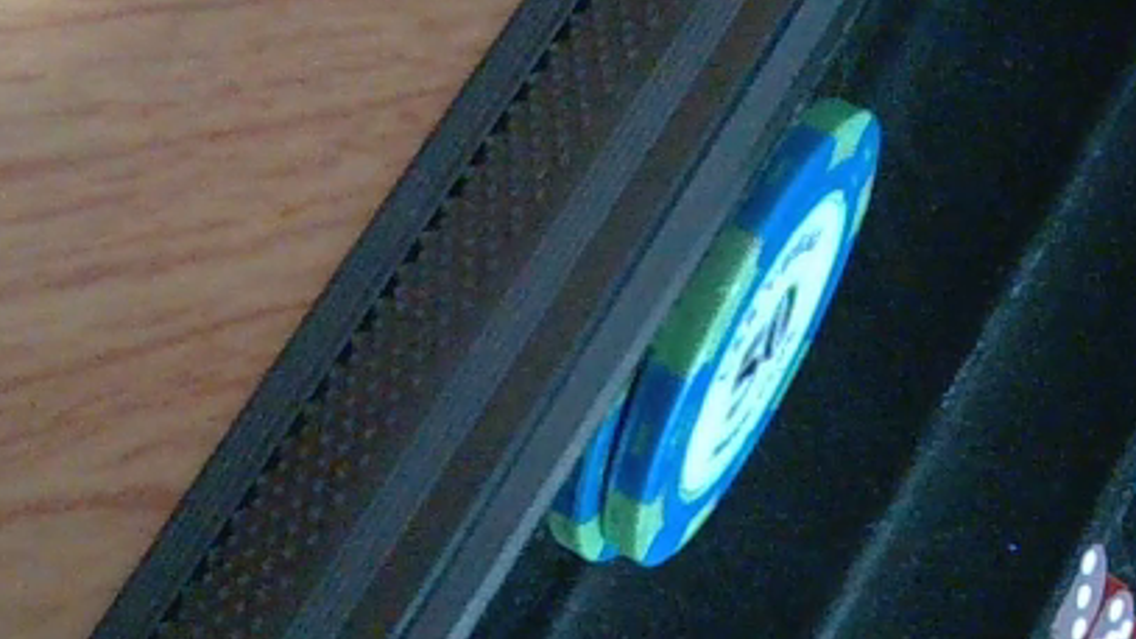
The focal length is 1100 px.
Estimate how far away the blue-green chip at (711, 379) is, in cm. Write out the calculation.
True size: about 4.1 cm
Endpoints: (600, 563), (873, 114)
Size in the image = sqrt((873 - 600)^2 + (563 - 114)^2) = 525 px
Distance from the camera = focal length * true size / size in the image = 1100 * 4.1 / 525 = 8.6 cm
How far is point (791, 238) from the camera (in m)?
0.081
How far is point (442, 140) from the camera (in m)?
0.088
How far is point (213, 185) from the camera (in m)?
0.078
